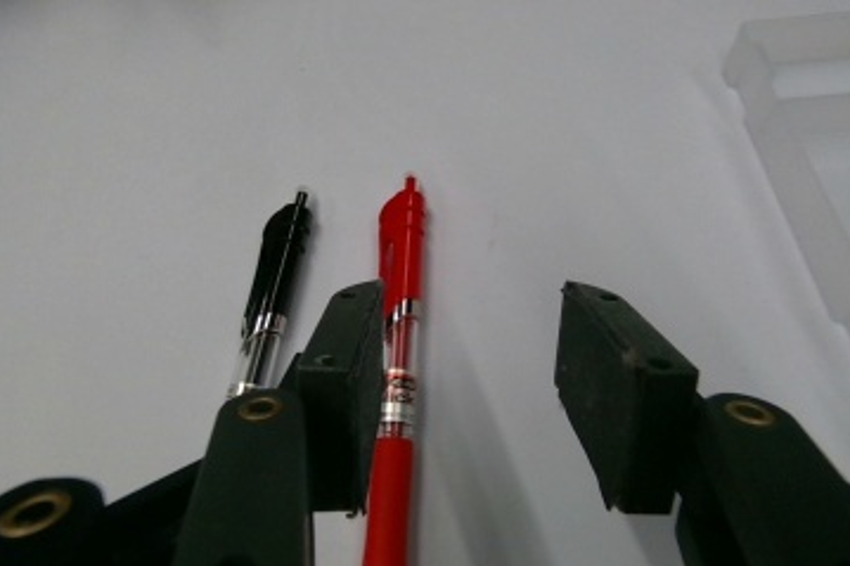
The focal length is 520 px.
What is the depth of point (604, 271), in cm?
17.1
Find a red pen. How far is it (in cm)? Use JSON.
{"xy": [401, 216], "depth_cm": 17.9}
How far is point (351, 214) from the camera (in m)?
0.193
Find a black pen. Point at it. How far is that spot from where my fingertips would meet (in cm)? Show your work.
Where the fingertips would meet: pixel (461, 314), depth ≈ 11.2 cm
Black pen: pixel (287, 228), depth ≈ 18.1 cm
Forward = object depth − fingertip depth = 18.1 − 11.2 = 6.9 cm
Right of the fingertips ≈ -5.6 cm
Down from the fingertips ≈ -2.6 cm
Distance = √(forward² + right² + down²) = √(6.9² + (-5.6)² + (-2.6)²) = 9.3 cm
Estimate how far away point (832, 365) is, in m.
0.149
